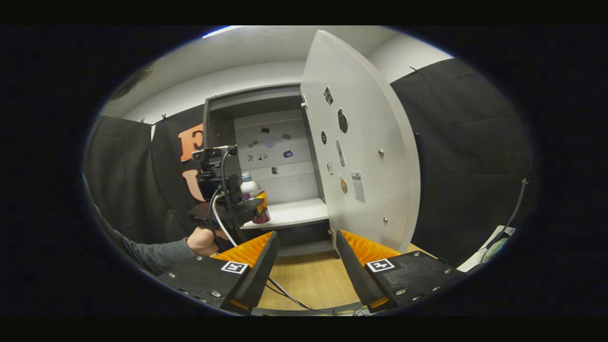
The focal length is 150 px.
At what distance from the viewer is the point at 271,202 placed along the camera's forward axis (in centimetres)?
83.3

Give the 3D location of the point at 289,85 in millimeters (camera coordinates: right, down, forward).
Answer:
(-58, -446, 447)

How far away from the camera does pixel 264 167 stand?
2.584ft

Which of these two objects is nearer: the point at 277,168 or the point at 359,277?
the point at 359,277

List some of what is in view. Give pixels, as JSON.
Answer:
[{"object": "cable", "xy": [285, 296]}, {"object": "wooden tabletop", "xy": [309, 280]}, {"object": "open white door", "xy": [366, 143]}]

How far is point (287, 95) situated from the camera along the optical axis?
1.553 ft

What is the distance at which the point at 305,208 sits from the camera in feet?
2.271

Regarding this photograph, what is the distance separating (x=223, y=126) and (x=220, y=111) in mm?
101

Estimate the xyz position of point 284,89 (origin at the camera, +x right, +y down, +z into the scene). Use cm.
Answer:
(-8.1, -43.5, 46.0)

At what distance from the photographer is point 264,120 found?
0.727m

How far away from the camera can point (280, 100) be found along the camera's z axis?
0.527 m

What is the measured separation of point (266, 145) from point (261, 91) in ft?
1.217

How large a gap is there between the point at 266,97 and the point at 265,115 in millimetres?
278

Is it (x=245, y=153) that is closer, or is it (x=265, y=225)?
(x=265, y=225)

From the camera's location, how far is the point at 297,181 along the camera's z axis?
84.1 centimetres

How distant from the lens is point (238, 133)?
705mm

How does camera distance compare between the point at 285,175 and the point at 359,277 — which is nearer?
the point at 359,277

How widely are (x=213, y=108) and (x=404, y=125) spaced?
1.985 feet
